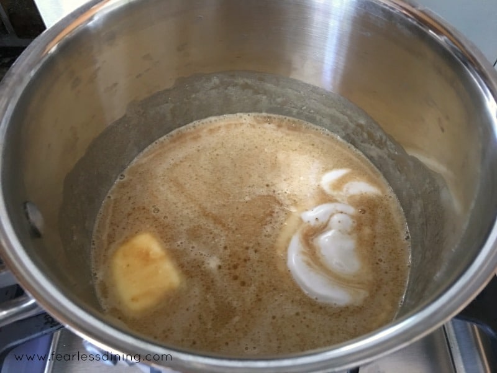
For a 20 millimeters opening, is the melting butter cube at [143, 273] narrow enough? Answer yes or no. No.
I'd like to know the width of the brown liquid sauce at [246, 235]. Around 152 millimeters across.
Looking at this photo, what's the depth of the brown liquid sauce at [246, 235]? About 358 millimeters.
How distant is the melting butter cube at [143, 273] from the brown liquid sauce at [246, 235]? It's about 53 millimeters.
